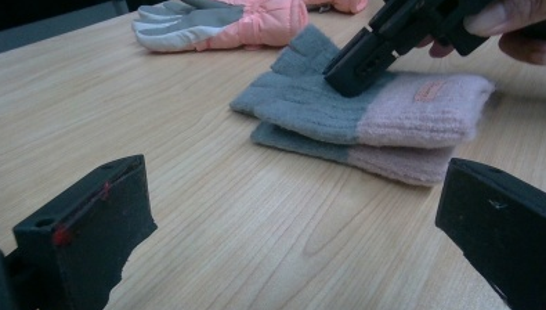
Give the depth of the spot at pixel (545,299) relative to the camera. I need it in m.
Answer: 0.06 meters.
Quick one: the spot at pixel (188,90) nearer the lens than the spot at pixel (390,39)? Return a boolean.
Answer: False
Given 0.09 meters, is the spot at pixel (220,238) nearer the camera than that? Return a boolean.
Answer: False
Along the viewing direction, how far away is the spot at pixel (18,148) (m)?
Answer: 0.22 meters.
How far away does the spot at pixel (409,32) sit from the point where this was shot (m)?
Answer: 0.17 meters.
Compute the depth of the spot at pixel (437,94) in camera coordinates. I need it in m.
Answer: 0.16 meters.
